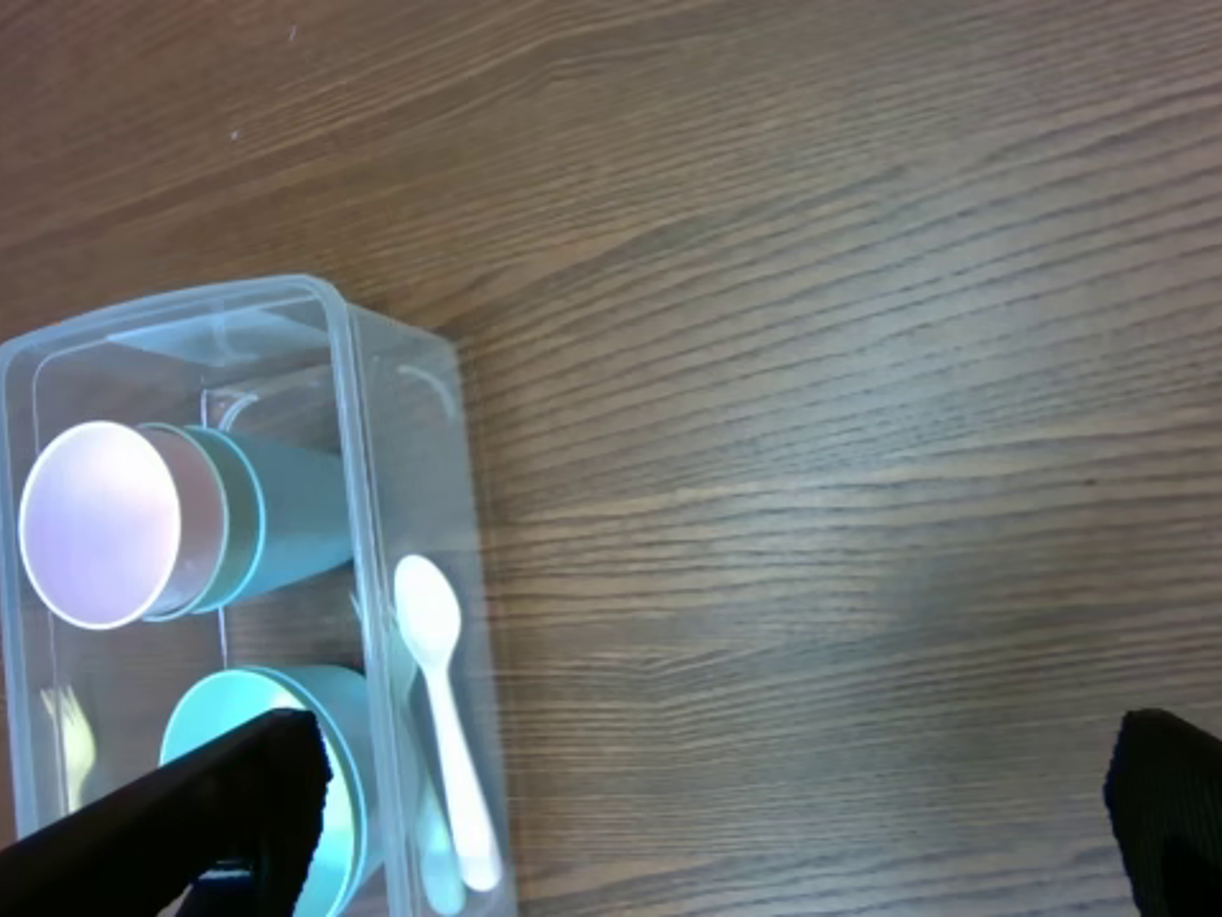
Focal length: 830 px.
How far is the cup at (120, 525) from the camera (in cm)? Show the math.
Actual span ≈ 7.3 cm
Edge pixels: (120, 424), (120, 625)
Apparent span = 625 − 424 = 201 px
Distance = focal length × actual span ÷ apparent span = 830 × 7.3 ÷ 201 = 30.1 cm
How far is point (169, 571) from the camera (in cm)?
29.1
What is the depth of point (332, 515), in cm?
37.0
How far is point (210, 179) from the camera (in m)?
0.447
